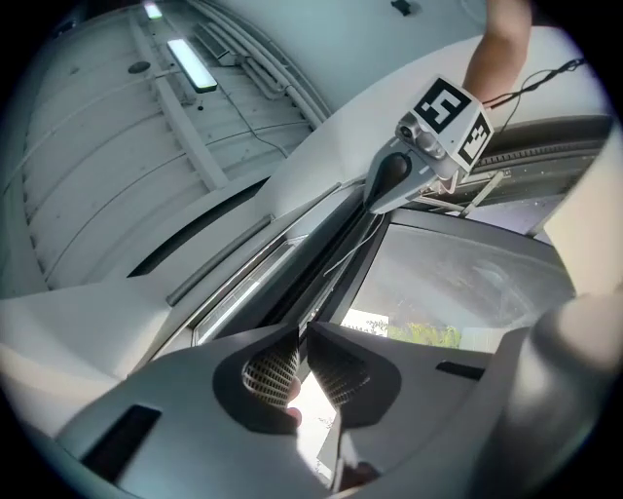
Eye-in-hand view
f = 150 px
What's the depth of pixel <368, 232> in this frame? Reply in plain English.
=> It's roughly 27.0 cm from the lens.
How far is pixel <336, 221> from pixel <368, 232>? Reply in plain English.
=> It's about 6.6 cm.
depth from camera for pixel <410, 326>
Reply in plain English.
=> 19.2 cm.
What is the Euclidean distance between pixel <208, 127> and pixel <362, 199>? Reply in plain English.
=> Around 155.3 cm, point to point.
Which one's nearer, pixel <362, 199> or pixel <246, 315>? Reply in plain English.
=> Pixel <246, 315>, I think.
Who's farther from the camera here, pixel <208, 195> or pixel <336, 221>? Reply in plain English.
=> Pixel <208, 195> is further away.
